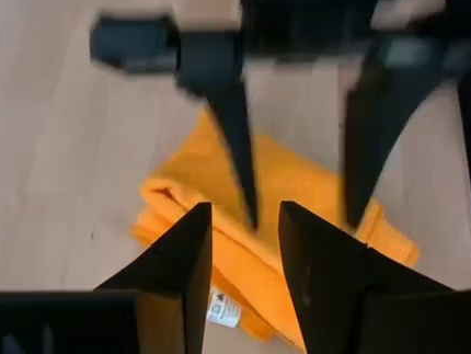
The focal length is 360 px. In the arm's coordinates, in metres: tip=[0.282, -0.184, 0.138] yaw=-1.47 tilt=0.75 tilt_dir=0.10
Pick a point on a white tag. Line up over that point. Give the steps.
White tag: pixel (223, 310)
Going straight down, the gripper lands at: (227, 269)
Error right in the image ≈ -0.003 m
Error up in the image ≈ -0.025 m
Image right, in the arm's axes = (cos(yaw), sin(yaw)) = (cos(-1.47), sin(-1.47)) = (0.101, -0.995)
Image up, in the arm's axes = (-sin(yaw), cos(yaw)) = (0.995, 0.101)
Move = error right × image right + error up × image up = -0.003 × (0.101, -0.995) + (-0.025) × (0.995, 0.101) = (-0.025, 0.000) m
Target = tip + move = (0.282, -0.184) + (-0.025, 0.000) = (0.257, -0.184) m
Distance to move = √((-0.025)² + 0.000²) = 0.025 m
Lined up already (within 0.02 m)? 0.025 ≥ 0.02, so no
